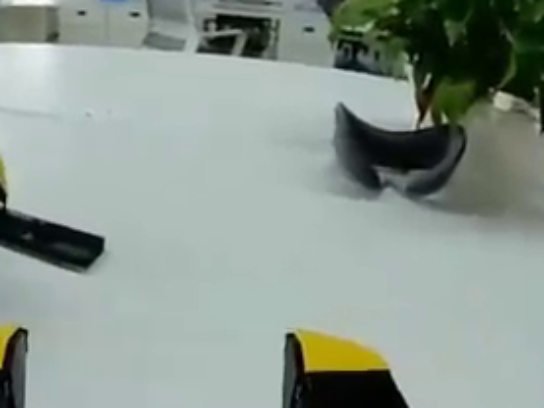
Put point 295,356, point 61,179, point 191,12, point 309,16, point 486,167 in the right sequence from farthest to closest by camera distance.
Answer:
1. point 309,16
2. point 191,12
3. point 486,167
4. point 61,179
5. point 295,356

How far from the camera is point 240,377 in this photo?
0.815 feet

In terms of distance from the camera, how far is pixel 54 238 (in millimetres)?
304

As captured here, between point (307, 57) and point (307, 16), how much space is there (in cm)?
31.2

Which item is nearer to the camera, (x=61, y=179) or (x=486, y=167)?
(x=61, y=179)

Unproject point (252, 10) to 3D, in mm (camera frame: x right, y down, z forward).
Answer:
(-87, -1333, 2679)

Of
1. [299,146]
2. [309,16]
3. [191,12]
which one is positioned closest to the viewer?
[299,146]

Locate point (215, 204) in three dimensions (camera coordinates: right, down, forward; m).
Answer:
(-0.058, 0.001, 0.420)

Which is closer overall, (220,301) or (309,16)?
(220,301)

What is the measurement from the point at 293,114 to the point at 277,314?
1.528 ft

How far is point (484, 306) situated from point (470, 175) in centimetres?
19.3

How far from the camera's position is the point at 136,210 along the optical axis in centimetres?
38.3

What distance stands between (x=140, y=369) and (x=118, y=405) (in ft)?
0.099

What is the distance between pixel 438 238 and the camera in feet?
1.392

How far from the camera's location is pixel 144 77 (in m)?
0.803

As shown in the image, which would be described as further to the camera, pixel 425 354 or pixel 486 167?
pixel 486 167

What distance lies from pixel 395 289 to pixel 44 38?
3.059 metres

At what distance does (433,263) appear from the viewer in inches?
15.09

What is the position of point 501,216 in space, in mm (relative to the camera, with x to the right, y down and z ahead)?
(303, 29, 482)

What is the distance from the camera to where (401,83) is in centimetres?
107.0

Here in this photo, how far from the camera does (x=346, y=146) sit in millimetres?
473

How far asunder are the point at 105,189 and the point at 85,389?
244 mm

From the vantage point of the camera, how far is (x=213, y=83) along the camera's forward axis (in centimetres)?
82.3
